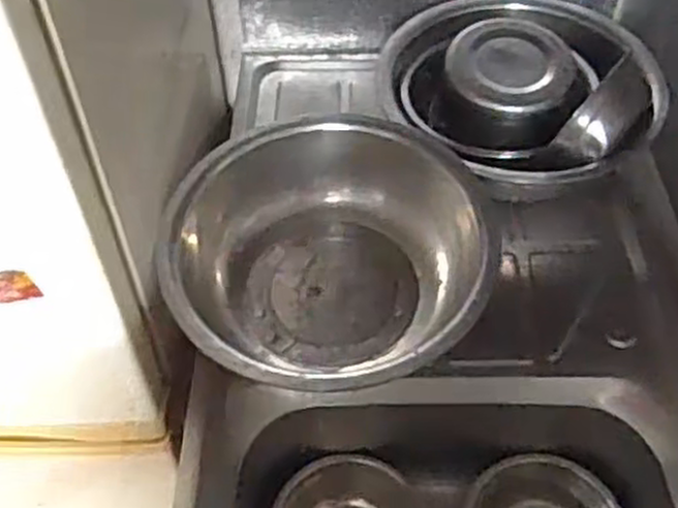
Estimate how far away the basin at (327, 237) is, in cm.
82.2
